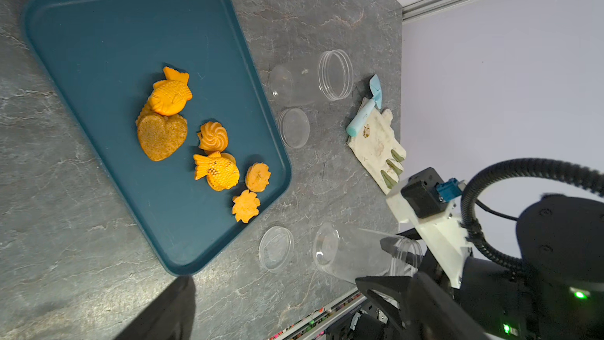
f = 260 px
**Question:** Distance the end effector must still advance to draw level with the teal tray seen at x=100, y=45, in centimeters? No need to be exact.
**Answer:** The teal tray seen at x=100, y=45: 21cm.

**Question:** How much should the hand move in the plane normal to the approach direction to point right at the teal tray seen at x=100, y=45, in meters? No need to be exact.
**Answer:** To line the gripper up with the teal tray seen at x=100, y=45 in its own frame, it should move 0.19m to the left and 0.05m up.

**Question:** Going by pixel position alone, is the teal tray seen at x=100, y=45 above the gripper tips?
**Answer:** Yes.

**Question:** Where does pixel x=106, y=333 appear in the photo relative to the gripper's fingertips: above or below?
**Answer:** In the photo, pixel x=106, y=333 is below the gripper's fingertips.

